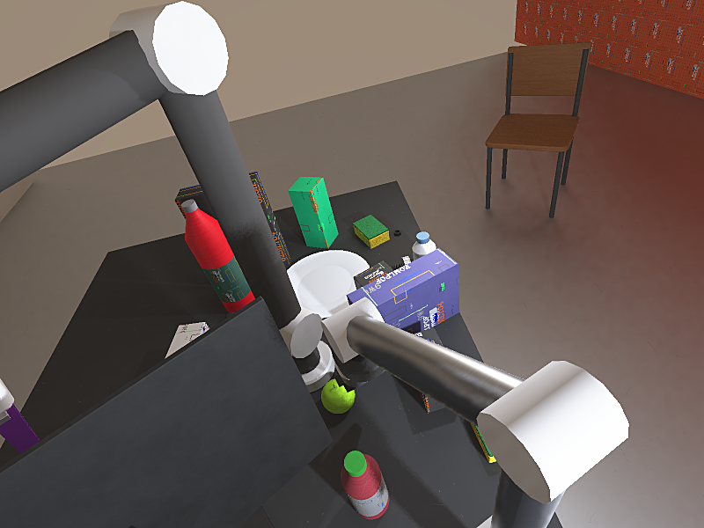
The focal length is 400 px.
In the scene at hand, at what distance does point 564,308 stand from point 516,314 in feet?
0.732

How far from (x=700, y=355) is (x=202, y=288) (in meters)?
1.909

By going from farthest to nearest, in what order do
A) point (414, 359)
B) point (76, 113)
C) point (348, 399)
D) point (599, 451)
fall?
1. point (348, 399)
2. point (76, 113)
3. point (414, 359)
4. point (599, 451)

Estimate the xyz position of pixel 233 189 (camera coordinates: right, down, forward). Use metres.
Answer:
(-0.160, -0.100, 0.536)

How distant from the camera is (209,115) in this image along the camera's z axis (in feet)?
1.566

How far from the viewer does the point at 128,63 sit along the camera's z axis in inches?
15.79

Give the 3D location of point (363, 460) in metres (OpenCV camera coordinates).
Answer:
(0.016, 0.271, 0.547)

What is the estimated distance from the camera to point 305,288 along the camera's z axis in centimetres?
104.3

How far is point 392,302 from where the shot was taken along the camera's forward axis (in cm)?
76.5

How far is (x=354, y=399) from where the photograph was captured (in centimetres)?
74.9

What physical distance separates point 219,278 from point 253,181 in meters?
0.244

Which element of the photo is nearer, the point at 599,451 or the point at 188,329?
the point at 599,451

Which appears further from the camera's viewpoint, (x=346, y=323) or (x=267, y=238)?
(x=267, y=238)

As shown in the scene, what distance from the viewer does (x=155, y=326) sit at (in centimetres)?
105.1

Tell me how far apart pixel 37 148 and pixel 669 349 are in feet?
6.870

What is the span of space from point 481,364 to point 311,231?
891 millimetres

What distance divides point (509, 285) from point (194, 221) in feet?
5.511

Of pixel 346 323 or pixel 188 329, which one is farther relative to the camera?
pixel 188 329

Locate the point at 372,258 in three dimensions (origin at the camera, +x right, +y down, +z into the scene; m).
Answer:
(0.057, -0.016, 1.087)

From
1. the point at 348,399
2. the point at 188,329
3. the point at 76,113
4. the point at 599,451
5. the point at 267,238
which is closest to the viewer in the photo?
the point at 599,451

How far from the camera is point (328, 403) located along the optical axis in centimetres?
73.1

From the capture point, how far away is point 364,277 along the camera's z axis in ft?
2.817

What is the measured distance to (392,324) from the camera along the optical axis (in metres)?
0.801
